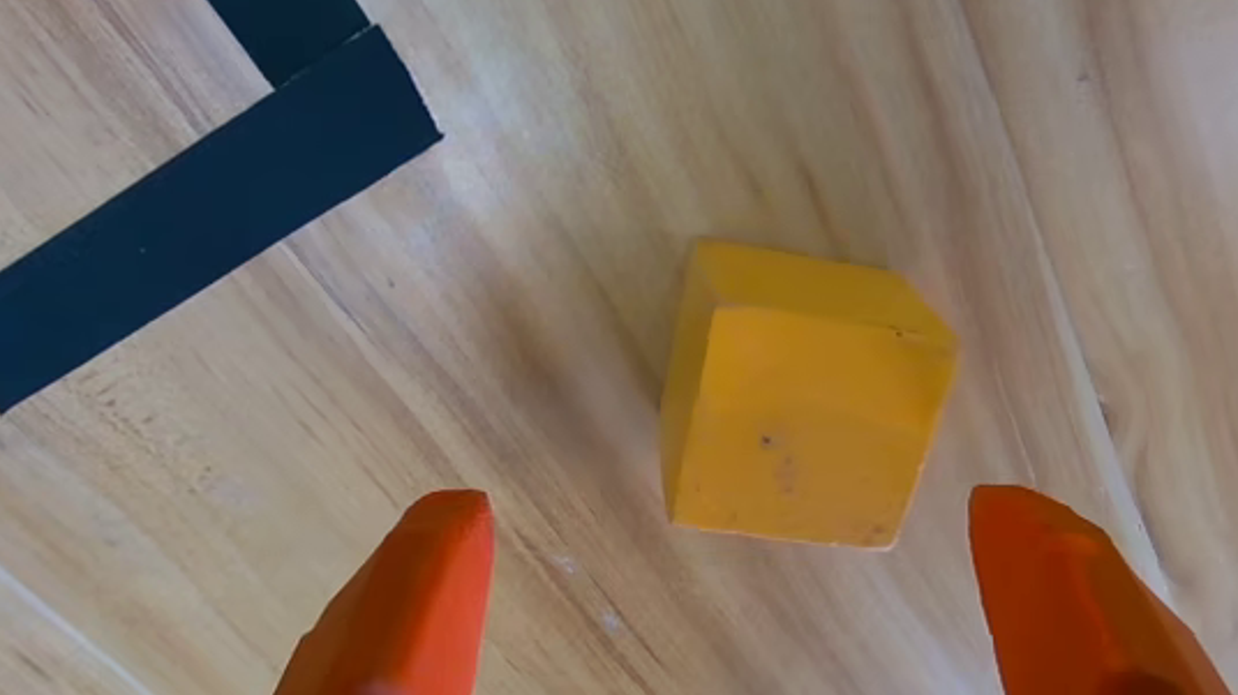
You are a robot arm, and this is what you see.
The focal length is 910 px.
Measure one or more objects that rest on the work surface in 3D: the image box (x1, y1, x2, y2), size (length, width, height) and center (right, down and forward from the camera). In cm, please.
yellow cube: [661, 240, 959, 547]; [4.1, 4.0, 3.9]; [2.9, 0.6, 16.0] cm

